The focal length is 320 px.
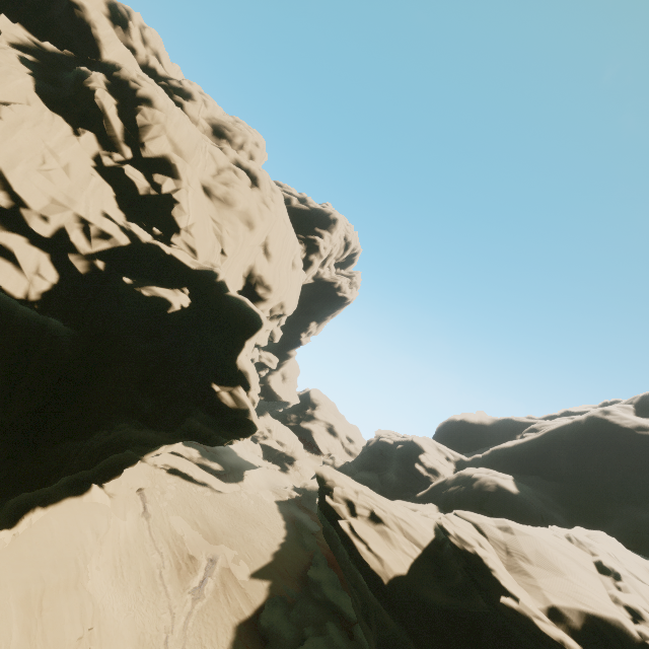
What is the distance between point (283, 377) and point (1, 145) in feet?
207

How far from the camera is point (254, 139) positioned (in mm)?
35844

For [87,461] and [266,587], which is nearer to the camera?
[87,461]

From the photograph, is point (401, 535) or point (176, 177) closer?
point (401, 535)

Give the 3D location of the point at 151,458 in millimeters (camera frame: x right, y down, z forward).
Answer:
(-21146, 16433, 39688)

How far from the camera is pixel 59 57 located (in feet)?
75.8

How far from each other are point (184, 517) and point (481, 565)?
32.2 m

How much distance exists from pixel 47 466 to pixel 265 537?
3188 cm

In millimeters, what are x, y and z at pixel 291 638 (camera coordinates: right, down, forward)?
(-2791, 26583, 27484)

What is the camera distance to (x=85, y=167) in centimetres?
1656

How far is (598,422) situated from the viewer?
150ft

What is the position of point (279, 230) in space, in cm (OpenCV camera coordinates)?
(-386, -803, 2777)

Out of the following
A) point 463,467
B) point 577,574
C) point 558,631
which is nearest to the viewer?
point 558,631

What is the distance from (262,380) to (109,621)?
45456mm

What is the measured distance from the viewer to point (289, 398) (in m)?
69.1

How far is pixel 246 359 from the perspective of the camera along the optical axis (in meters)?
16.2

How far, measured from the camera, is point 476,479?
40.5m

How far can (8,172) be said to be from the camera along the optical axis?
12352 mm

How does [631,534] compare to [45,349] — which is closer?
[45,349]

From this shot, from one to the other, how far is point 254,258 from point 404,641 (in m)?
25.1

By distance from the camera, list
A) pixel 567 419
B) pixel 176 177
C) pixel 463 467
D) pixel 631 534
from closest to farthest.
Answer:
pixel 176 177 → pixel 631 534 → pixel 463 467 → pixel 567 419

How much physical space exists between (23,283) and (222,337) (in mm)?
7271

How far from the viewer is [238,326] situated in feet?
48.6
